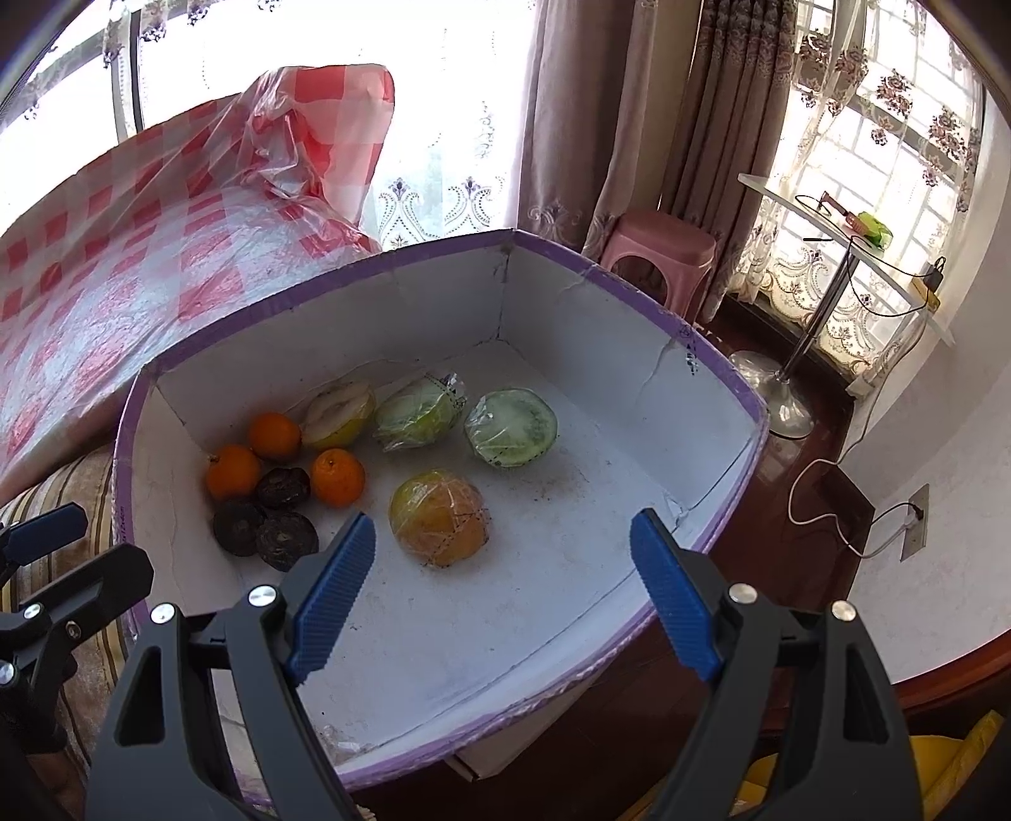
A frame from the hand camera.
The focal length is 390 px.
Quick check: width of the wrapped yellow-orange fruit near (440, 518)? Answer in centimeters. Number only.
5.8
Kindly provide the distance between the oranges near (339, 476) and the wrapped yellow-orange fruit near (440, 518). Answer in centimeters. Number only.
7.1
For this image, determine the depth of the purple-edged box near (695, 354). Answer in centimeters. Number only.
22.1
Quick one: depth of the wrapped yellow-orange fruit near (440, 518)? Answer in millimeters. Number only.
217
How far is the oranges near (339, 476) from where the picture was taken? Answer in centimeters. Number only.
22.7
